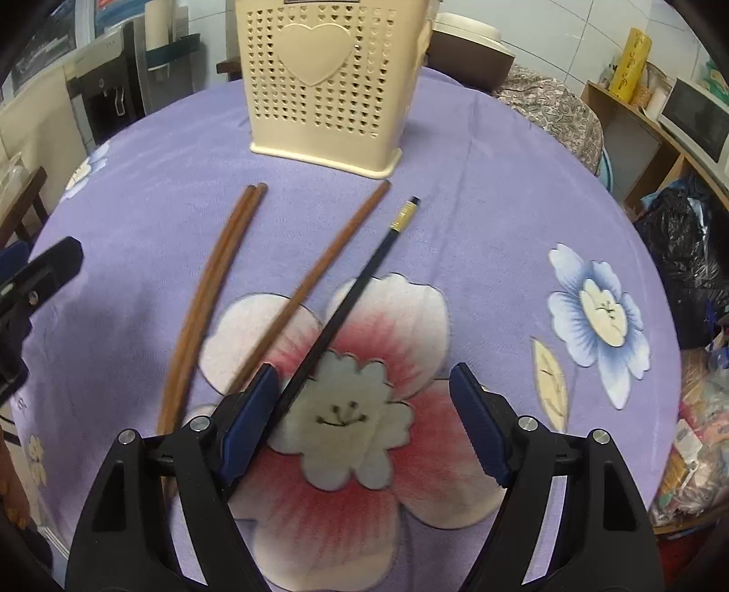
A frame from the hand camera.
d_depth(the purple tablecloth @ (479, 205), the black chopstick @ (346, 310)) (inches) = 2.5
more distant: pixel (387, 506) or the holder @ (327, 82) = holder @ (327, 82)
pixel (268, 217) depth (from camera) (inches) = 6.8
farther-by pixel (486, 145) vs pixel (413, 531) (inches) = 7.4
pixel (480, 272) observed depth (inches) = 6.6
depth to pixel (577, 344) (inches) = 5.8
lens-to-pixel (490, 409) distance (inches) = 3.1
